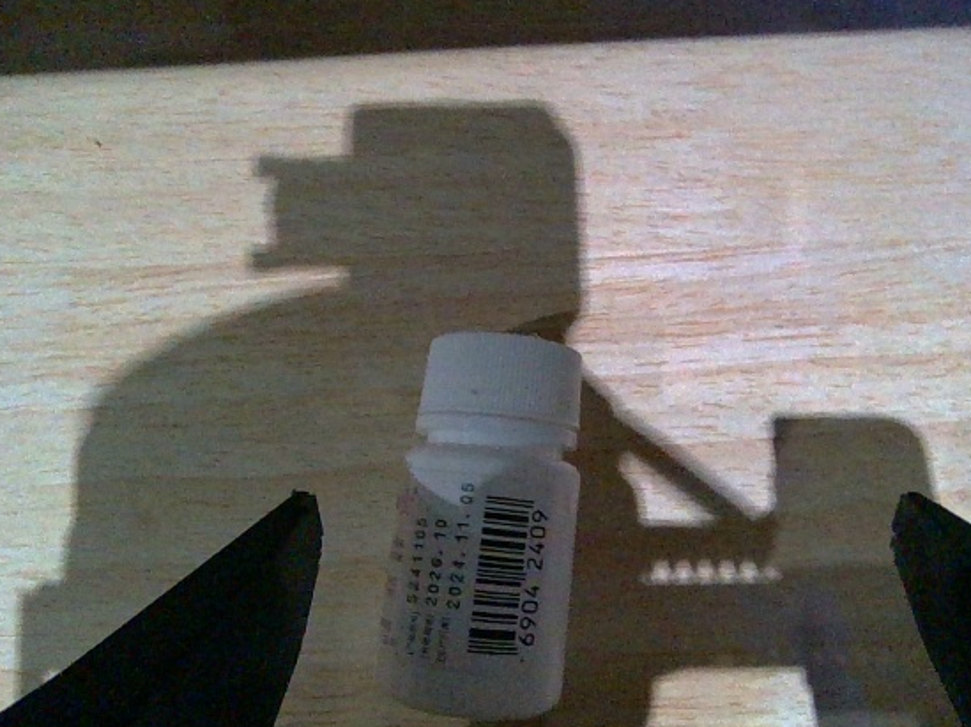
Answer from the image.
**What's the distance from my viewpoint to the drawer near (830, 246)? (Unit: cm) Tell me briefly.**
It's 13.6 centimeters away.

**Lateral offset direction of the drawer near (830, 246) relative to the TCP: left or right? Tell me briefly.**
Right, as far as I can tell.

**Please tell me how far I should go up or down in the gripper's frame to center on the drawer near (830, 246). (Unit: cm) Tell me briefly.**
You need 2.1 centimeters up.

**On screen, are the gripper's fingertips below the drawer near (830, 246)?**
Yes.

